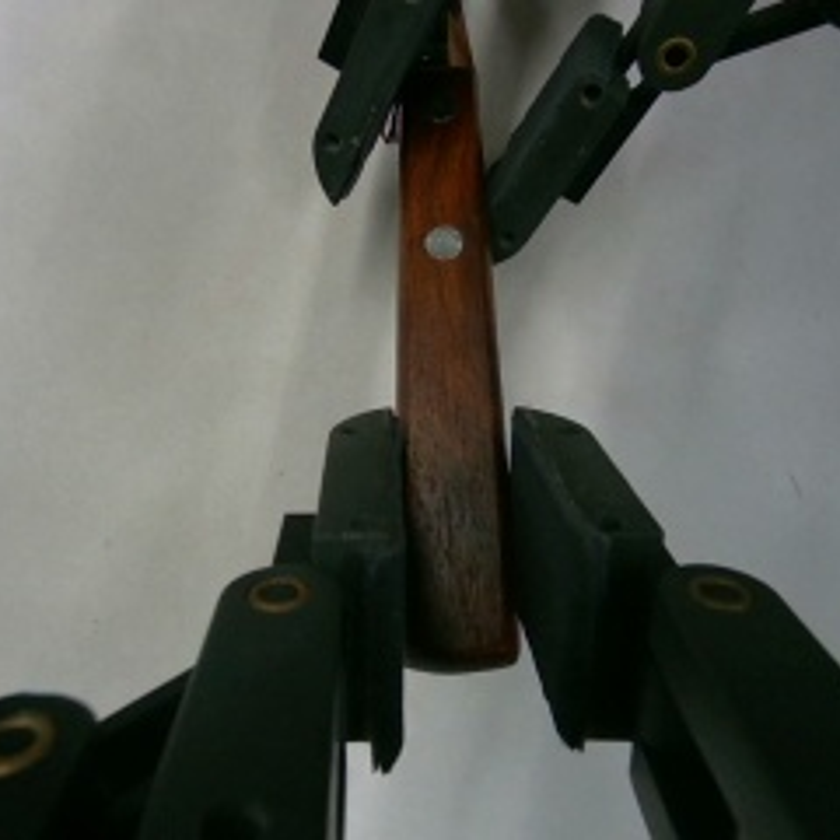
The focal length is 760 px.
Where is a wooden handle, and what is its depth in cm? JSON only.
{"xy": [460, 624], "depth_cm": 8.6}
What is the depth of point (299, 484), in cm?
14.8
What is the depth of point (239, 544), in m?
0.147
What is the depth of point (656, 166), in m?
0.155
